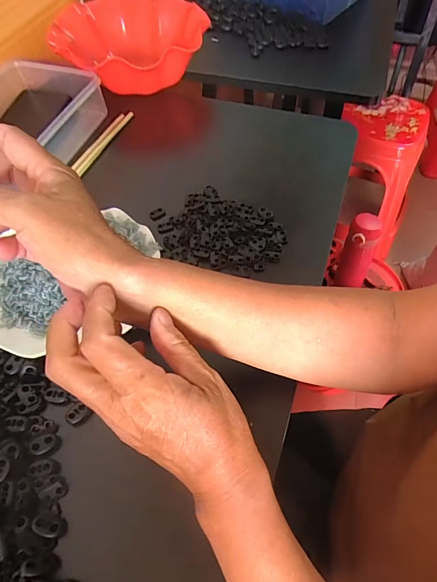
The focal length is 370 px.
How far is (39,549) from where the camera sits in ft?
0.838

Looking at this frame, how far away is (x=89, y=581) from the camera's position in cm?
25.1

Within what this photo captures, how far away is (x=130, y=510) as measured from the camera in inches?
11.06

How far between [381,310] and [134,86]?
0.526m

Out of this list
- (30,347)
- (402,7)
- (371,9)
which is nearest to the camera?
(30,347)

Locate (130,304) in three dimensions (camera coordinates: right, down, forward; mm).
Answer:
(-54, 11, 241)

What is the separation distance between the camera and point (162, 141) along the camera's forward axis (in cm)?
60.1

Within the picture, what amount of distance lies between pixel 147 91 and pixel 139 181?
13.9cm

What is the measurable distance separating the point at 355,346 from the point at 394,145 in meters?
1.003

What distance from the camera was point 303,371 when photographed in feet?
0.921

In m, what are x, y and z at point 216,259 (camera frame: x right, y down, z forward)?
(0.000, -0.031, 0.417)

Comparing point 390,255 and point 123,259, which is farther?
point 390,255

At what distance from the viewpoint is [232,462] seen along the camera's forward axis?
208mm

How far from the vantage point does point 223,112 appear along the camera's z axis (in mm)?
599

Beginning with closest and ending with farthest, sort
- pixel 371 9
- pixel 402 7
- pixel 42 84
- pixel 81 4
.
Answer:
pixel 42 84 → pixel 81 4 → pixel 371 9 → pixel 402 7

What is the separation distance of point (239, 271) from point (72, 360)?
0.770 feet

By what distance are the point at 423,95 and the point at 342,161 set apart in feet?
5.974

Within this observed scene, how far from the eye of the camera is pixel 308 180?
1.668 ft

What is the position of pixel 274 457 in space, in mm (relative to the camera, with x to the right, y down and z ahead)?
(72, 215, 443)

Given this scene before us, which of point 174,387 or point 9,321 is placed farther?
point 9,321

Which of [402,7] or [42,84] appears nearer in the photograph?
[42,84]

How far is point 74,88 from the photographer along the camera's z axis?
61.8 cm

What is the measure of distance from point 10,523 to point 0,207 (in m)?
0.222
